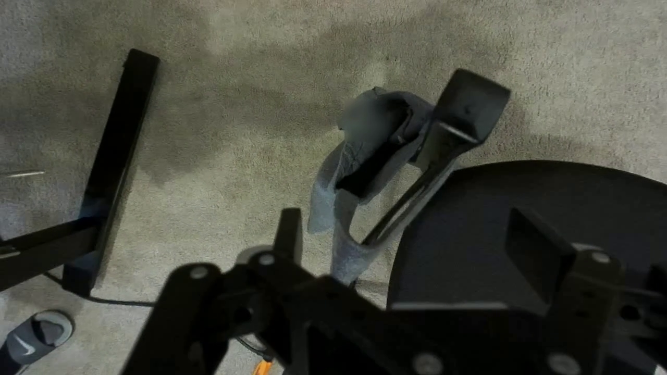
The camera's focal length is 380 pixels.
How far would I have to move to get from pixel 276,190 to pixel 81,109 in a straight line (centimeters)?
58.8 centimeters
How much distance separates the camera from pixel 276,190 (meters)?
1.075 meters
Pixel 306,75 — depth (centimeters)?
104.8 centimeters
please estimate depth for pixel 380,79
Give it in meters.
1.045 meters
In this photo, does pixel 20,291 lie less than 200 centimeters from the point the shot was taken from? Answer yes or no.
Yes
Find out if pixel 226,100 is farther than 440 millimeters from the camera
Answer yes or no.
Yes
